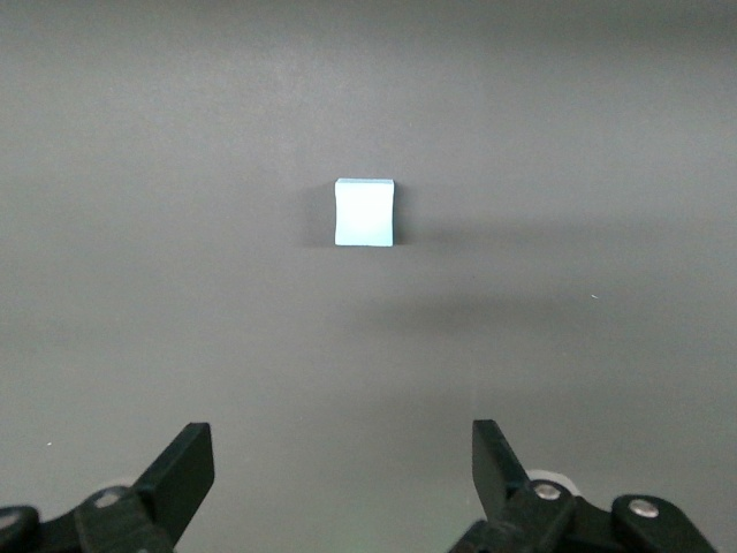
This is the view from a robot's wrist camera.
Prompt: gripper pushed 20 cm where it points... still short of the blue block at column 365, row 211? Write 1 for yes and 0 for no.
Response: 1

Prompt: Which horizontal and vertical shift centers the end effector on the blue block at column 365, row 211?
Response: right by 0.3 cm, then up by 10.7 cm

